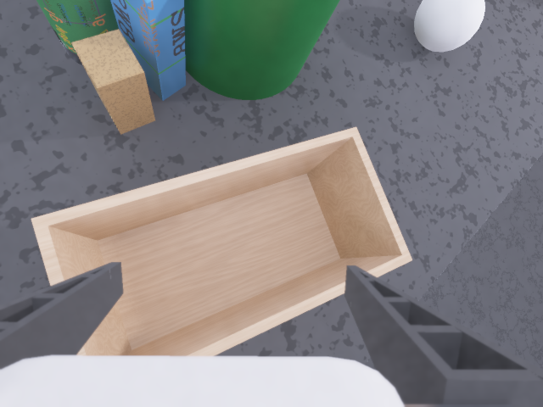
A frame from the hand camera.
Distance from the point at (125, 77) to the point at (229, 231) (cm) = 13.2
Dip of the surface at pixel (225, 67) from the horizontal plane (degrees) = 90
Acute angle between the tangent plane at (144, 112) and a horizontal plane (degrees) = 90
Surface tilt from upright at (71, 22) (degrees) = 0
